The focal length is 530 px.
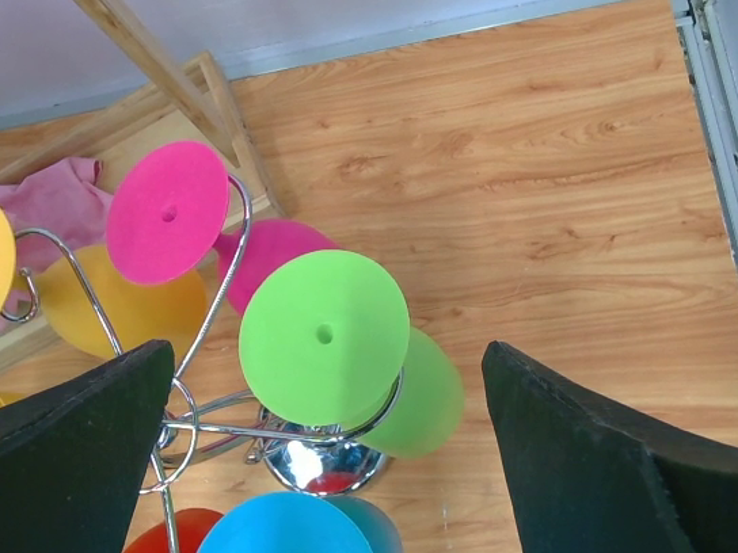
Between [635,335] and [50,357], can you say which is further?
[50,357]

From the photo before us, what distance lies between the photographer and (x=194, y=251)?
0.793 ft

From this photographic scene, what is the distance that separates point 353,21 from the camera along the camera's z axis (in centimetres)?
65.3

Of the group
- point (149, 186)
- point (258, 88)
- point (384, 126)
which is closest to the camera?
point (149, 186)

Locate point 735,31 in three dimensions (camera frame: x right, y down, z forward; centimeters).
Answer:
(40.0, -26.7, 59.2)

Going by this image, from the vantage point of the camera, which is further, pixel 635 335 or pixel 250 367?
pixel 635 335

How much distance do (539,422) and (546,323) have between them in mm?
442

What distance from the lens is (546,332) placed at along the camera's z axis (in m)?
0.53

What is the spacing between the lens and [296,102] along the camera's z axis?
659 millimetres

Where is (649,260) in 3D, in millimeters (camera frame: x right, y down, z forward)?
(274, -15, 524)

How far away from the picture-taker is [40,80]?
2.340ft

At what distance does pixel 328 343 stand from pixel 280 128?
494mm

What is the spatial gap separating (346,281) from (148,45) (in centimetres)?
35.1

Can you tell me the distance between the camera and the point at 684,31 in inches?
23.31

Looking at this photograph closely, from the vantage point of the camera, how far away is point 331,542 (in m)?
0.20

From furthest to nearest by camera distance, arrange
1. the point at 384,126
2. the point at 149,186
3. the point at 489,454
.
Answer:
the point at 384,126
the point at 489,454
the point at 149,186

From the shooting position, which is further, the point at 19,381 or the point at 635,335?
the point at 19,381

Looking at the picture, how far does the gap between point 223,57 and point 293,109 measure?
0.432 feet

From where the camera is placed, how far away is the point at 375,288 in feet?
0.72

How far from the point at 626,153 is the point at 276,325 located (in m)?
0.47

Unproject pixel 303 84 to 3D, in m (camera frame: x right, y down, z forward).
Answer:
(-0.083, -0.241, 0.664)

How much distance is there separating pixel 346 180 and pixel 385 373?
1.433ft

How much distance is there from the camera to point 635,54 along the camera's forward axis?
58.3cm
